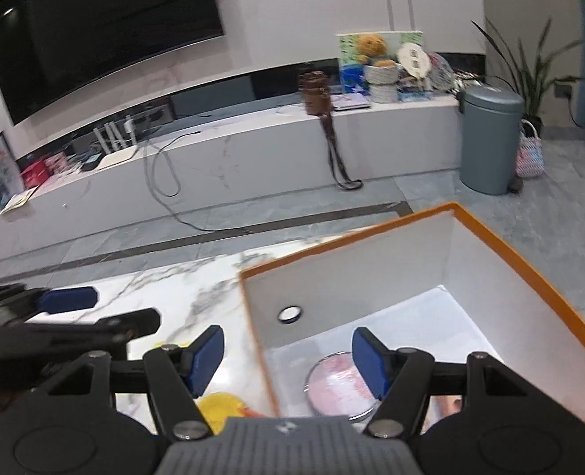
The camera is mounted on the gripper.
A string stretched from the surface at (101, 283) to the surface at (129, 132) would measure 111 centimetres.
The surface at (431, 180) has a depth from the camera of 127 centimetres.
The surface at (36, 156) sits 141 centimetres from the camera.
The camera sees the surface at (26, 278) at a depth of 129 centimetres.
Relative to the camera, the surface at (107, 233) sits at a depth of 142 centimetres.
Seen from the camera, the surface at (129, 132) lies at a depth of 133 centimetres.
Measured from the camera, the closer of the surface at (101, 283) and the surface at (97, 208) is the surface at (101, 283).
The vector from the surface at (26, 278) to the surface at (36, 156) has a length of 68 centimetres.
